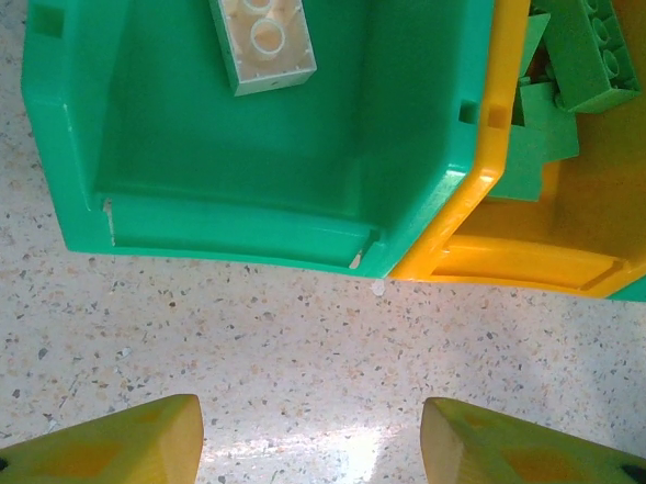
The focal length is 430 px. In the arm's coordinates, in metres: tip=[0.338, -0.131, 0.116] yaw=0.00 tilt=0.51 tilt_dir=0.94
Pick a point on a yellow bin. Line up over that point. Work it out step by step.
Yellow bin: at (596, 203)
Going straight down, the gripper lands at: (238, 323)
Gap right in the image ~ 0.172 m
Gap up in the image ~ 0.056 m
Image right, in the arm's axes = (cos(yaw), sin(yaw)) = (cos(0.00), sin(0.00)) = (1.000, 0.000)
Image up, in the arm's axes = (-sin(yaw), cos(yaw)) = (0.000, 1.000)
Move = gap right * image right + gap up * image up = 0.172 * (1.000, 0.000) + 0.056 * (0.000, 1.000) = (0.172, 0.056) m
New position = tip + move = (0.338, -0.131) + (0.172, 0.056) = (0.510, -0.075) m
Distance to move = sqrt(0.172**2 + 0.056**2) = 0.181 m
Already lined up (within 0.02 m)? 0.181 >= 0.02, so no
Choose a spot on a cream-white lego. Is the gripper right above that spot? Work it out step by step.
Cream-white lego: at (264, 35)
Going straight down, the gripper lands at: (238, 323)
Gap right in the image ~ 0.006 m
Gap up in the image ~ 0.115 m
Image right, in the arm's axes = (cos(yaw), sin(yaw)) = (cos(0.00), sin(0.00)) = (1.000, 0.000)
Image up, in the arm's axes = (-sin(yaw), cos(yaw)) = (0.000, 1.000)
Move = gap right * image right + gap up * image up = 0.006 * (1.000, 0.000) + 0.115 * (0.000, 1.000) = (0.006, 0.115) m
New position = tip + move = (0.338, -0.131) + (0.006, 0.115) = (0.344, -0.016) m
Distance to move = sqrt(0.006**2 + 0.115**2) = 0.115 m
Lined up (within 0.02 m)? 0.115 >= 0.02, so no
